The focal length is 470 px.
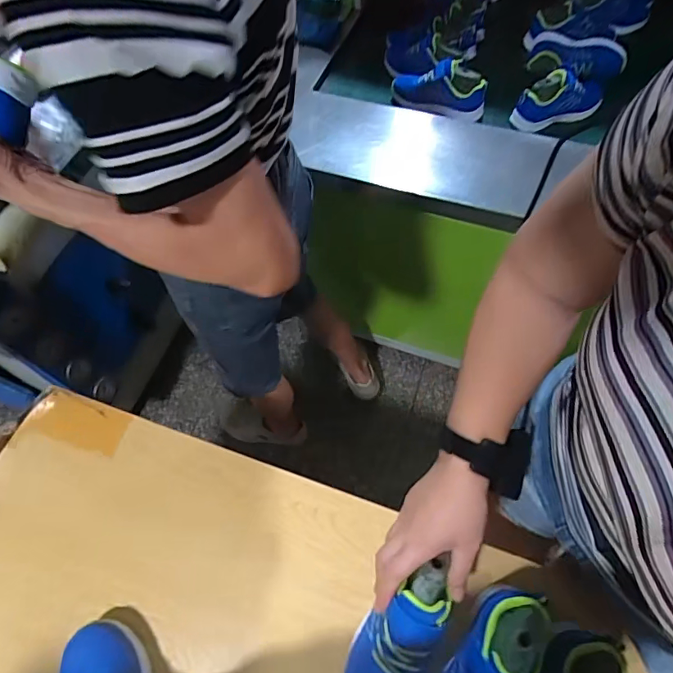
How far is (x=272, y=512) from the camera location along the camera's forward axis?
1.892 ft

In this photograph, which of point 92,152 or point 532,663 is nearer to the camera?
point 92,152

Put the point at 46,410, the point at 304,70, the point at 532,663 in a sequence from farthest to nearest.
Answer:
the point at 304,70
the point at 46,410
the point at 532,663

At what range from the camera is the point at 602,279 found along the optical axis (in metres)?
0.400

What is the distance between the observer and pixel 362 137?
103.6 cm

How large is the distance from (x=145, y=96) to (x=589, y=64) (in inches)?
43.28

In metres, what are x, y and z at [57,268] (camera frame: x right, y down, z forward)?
(-0.593, -0.145, 1.001)

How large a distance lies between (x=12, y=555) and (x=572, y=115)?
123.3 centimetres

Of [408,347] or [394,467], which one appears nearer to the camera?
[394,467]

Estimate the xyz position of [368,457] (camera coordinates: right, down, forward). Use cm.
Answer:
(9.1, 33.9, 132.3)

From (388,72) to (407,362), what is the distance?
2.710 ft

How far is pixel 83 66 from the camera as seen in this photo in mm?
289

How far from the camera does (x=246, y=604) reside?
0.531 m

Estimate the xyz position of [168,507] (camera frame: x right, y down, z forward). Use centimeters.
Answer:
(-21.0, 21.3, 58.6)

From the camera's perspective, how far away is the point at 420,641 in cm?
43.9

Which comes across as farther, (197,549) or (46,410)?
(46,410)

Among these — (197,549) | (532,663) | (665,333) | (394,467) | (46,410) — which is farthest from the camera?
(394,467)

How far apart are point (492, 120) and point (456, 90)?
0.327ft

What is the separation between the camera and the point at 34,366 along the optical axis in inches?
39.39

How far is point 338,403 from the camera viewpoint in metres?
1.445

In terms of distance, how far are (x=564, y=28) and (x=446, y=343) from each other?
2.690ft

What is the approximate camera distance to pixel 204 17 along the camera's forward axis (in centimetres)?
29.3

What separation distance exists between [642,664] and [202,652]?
46.4cm
